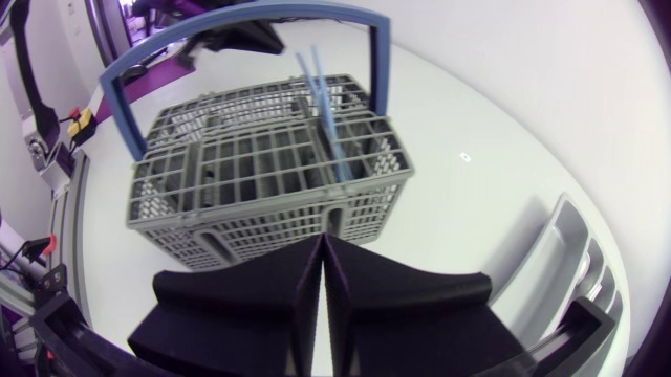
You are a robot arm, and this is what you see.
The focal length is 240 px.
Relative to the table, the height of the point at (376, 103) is 12.8 centimetres.
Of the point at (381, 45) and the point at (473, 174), the point at (381, 45) is higher.
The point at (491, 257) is 0.0 centimetres above the table.
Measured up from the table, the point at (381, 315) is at 19.6 centimetres.
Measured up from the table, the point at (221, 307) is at 19.7 centimetres.
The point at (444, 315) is 19.4 centimetres above the table.
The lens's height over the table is 24.2 centimetres.
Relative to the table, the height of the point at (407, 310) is 19.7 centimetres.
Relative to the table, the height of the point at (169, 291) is 19.9 centimetres.
